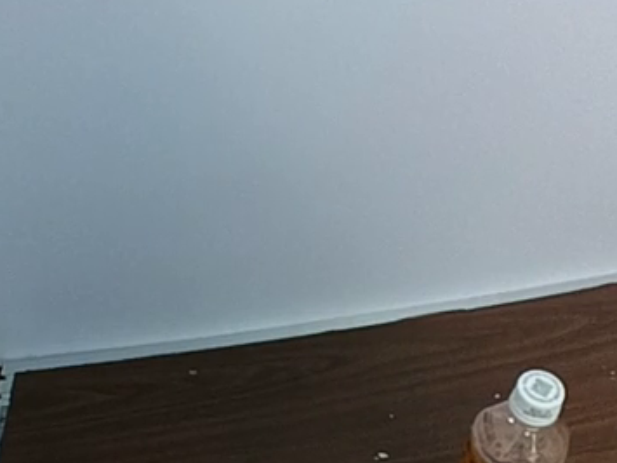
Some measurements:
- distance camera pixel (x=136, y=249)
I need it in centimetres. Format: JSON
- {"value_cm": 57}
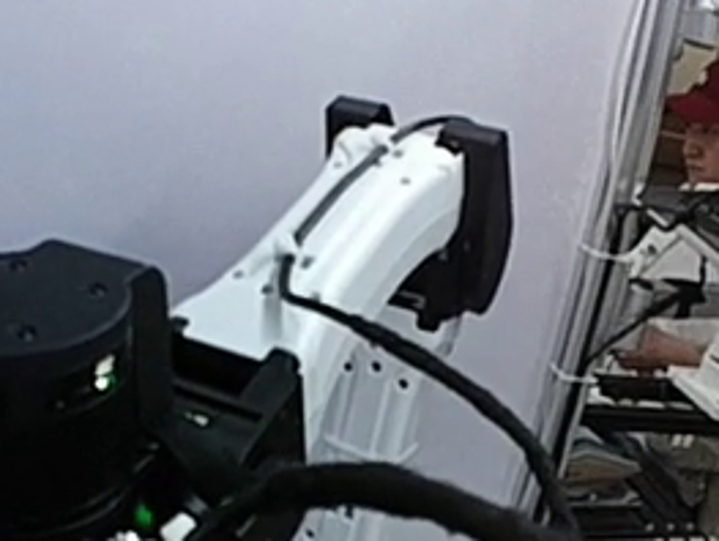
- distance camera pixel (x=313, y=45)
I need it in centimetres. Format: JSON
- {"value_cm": 67}
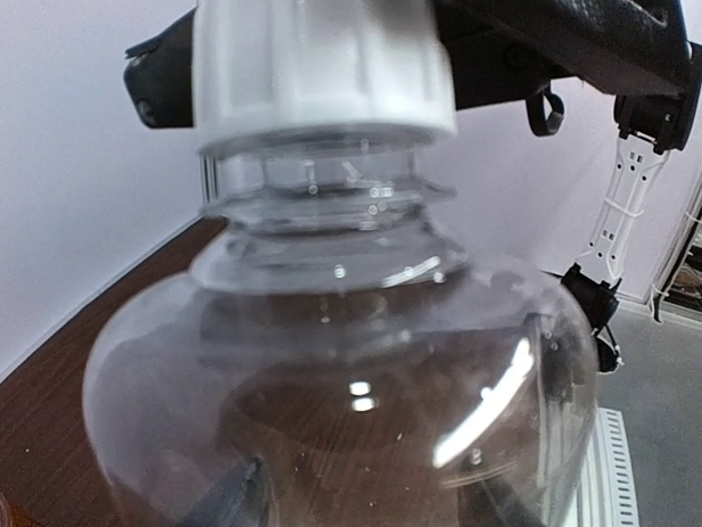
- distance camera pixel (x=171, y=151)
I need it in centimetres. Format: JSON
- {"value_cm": 69}
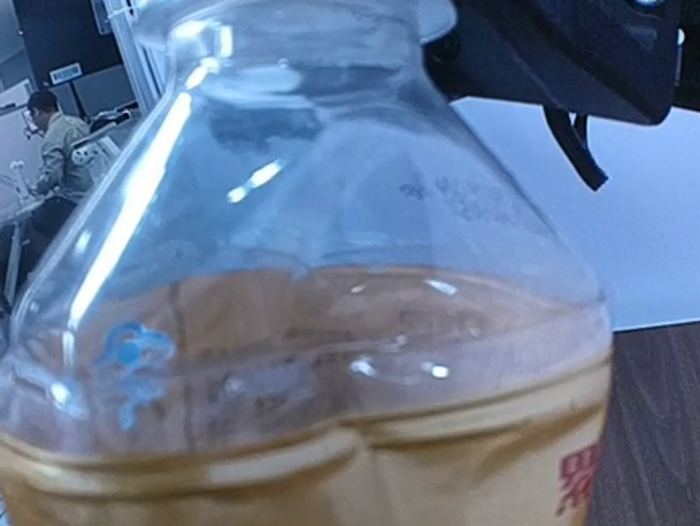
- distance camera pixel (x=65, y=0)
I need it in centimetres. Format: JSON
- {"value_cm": 69}
